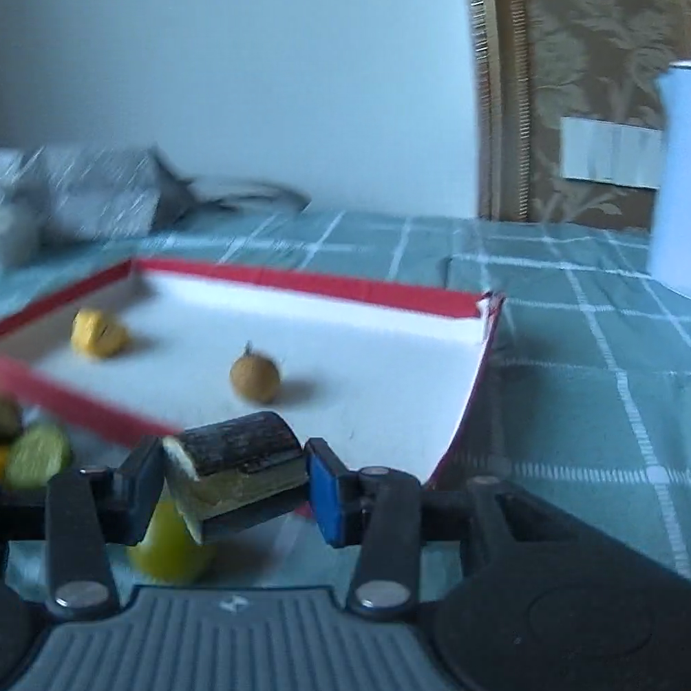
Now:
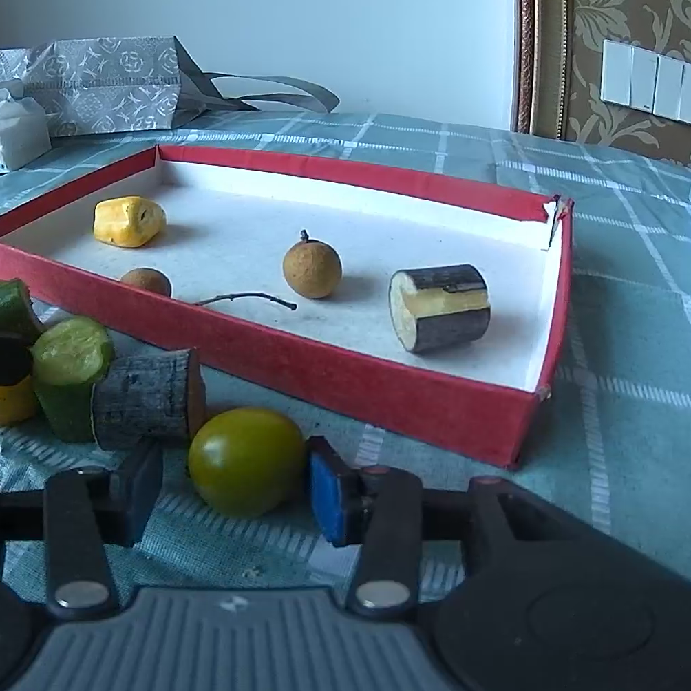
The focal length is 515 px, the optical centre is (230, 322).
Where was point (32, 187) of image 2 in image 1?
[19, 292]
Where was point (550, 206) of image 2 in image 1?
[483, 303]
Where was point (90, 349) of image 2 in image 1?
[53, 456]
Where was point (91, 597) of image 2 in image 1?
on the gripper
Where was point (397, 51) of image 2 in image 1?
[366, 146]
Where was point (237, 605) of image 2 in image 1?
on the gripper
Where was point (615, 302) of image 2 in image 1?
[545, 388]
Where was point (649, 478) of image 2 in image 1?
hidden
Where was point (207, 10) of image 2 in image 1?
[187, 112]
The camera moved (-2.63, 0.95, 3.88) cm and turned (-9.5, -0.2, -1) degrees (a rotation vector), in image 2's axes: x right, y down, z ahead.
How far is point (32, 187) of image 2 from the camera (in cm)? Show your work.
Same point in image 1: (19, 292)
Lens distortion: too large to triangulate
Depth ≈ 46.3 cm
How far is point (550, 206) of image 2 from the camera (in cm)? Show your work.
Same point in image 1: (483, 303)
Lens distortion: too large to triangulate
Depth ≈ 26.2 cm
